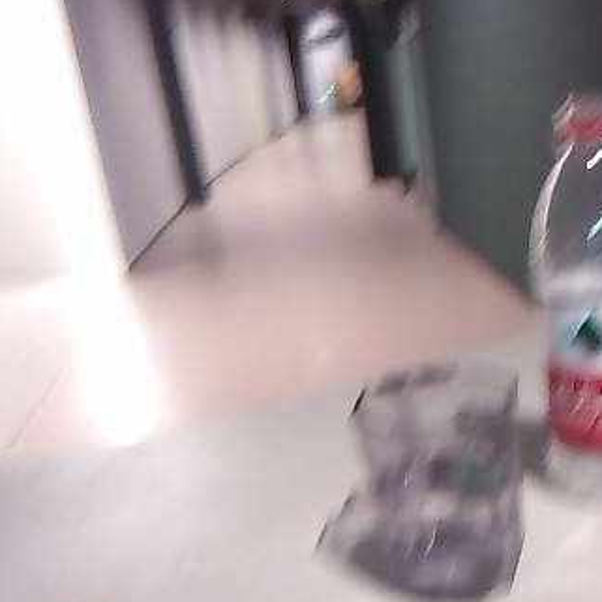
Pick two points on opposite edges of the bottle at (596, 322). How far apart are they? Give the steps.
Physical span ≈ 22.3 cm
Edge pixels: (596, 94), (596, 497)
Span in pixels = 497 − 94 = 403 px
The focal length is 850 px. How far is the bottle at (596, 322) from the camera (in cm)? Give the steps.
Distance from the camera = focal length × physical span / span in pixels = 850 × 22.3 / 403 = 47.0 cm
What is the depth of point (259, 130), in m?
6.380
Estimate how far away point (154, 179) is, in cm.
625.9
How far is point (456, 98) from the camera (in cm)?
436.0
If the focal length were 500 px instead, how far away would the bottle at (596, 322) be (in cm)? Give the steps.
Distance from the camera = focal length × physical span / span in pixels = 500 × 22.3 / 403 = 27.7 cm
